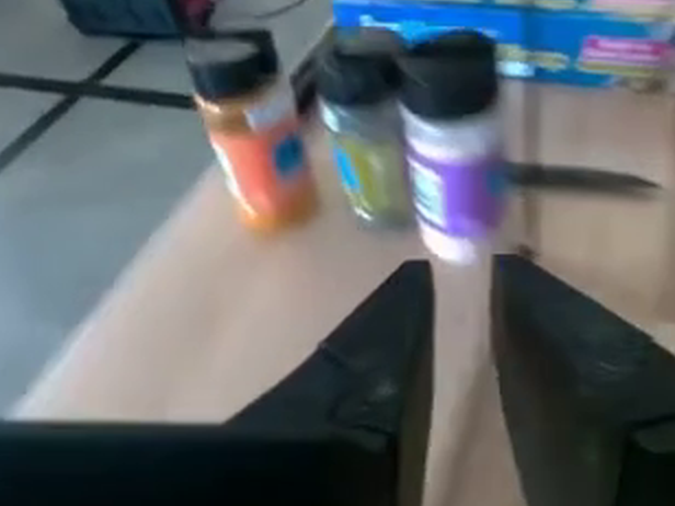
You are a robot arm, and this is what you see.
Question: Let me know whether the orange-labelled jar at pixel (246, 104) exceeds 3 cm in width.
[A] No [B] Yes
Answer: B

Question: Can you estimate how long the orange-labelled jar at pixel (246, 104) is?
[A] 11.1 cm [B] 5.5 cm [C] 1.4 cm [D] 2.7 cm
Answer: A

